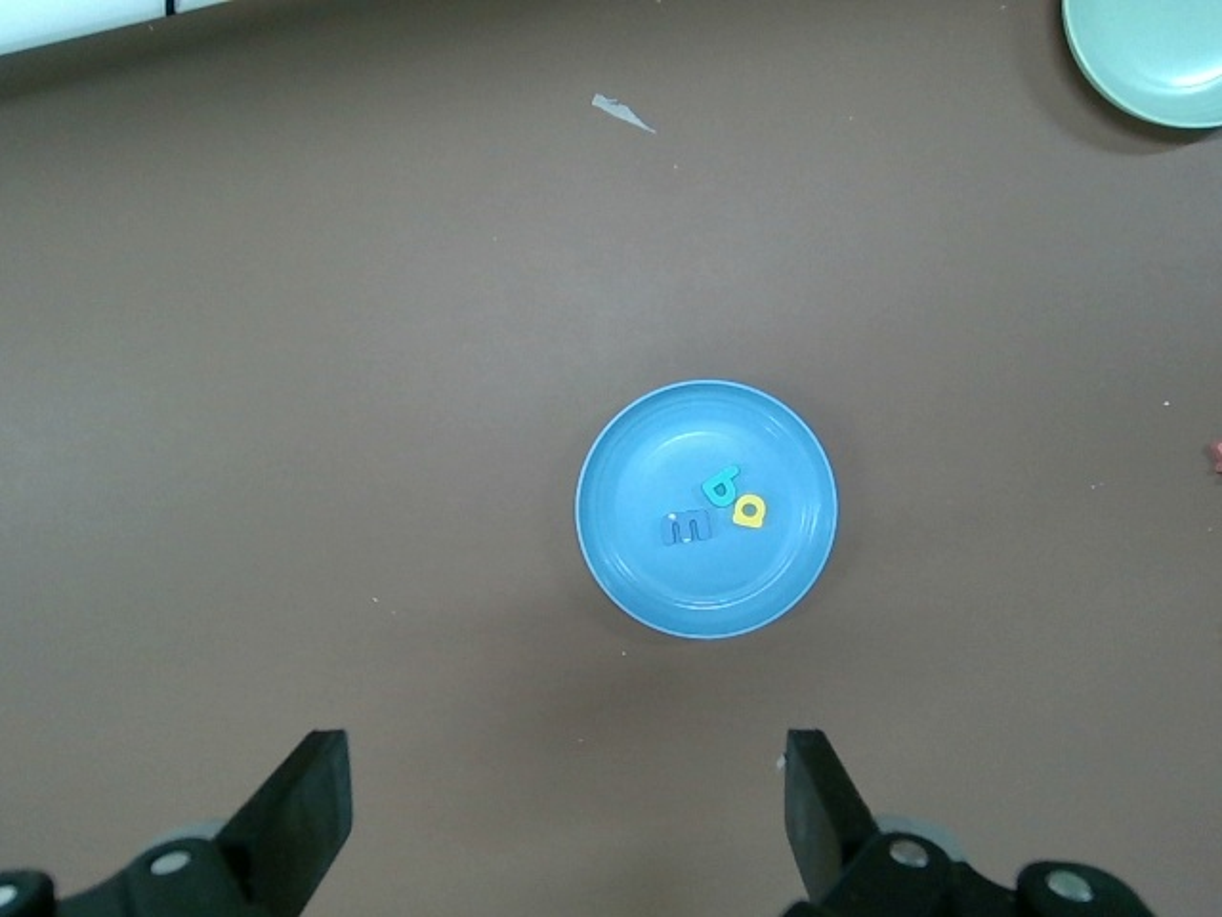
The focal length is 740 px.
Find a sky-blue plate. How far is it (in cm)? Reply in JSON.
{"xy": [1148, 52], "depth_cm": 54.2}
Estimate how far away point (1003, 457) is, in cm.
57.2
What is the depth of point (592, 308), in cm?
57.5
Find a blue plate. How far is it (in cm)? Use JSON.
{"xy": [707, 488], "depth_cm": 57.1}
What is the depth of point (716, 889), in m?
0.60
